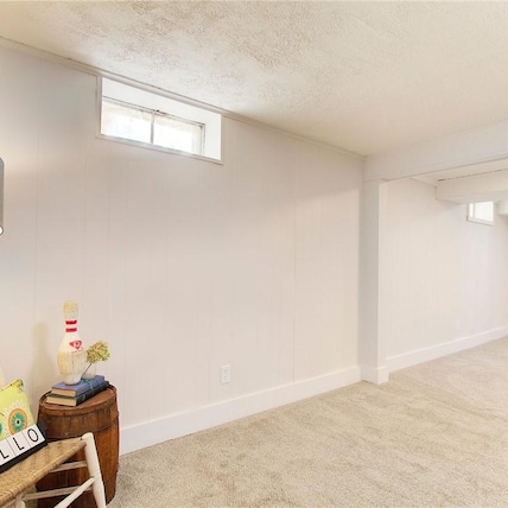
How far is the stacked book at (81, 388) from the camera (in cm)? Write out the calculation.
Opposite edges: (45, 397), (109, 384)
Physical size ≈ 31.0 cm
Size in the image = √((109 - 45)² + (397 - 384)²) = 65 px
Focal length ≈ 360 px
Depth = focal length × physical size / size in the image = 360 × 31.0 / 65 = 171.7 cm
